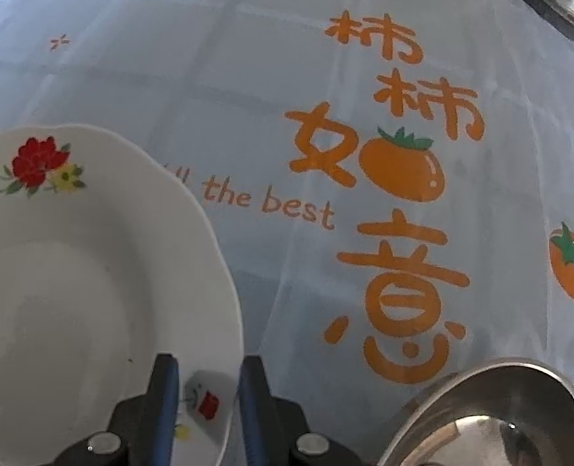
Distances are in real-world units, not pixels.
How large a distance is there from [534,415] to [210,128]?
0.757ft

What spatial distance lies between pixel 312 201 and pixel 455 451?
0.150 metres

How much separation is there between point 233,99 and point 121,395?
0.190 metres

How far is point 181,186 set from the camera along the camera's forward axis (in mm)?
136

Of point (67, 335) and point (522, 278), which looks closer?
point (67, 335)

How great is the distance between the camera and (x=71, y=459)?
0.196ft

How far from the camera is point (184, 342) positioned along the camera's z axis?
125 millimetres

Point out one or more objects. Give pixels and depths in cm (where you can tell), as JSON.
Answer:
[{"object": "flowered plate", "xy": [57, 297], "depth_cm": 14.3}, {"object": "steel bowl", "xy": [498, 447]}, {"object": "persimmon-print tablecloth", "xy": [217, 67], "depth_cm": 26.0}]

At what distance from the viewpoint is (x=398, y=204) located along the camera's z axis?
228 millimetres

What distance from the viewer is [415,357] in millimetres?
192

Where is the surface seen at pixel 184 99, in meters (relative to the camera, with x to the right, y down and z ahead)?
(-0.063, -0.088, 0.244)

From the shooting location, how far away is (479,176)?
0.248 metres

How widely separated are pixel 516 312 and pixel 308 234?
13.6 centimetres

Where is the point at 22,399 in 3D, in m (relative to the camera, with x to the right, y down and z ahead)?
(-0.106, 0.068, 0.127)

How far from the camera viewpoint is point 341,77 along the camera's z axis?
0.269 meters

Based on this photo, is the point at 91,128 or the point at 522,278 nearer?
the point at 91,128

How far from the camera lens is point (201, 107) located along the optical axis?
0.242m

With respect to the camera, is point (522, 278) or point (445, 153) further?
point (445, 153)
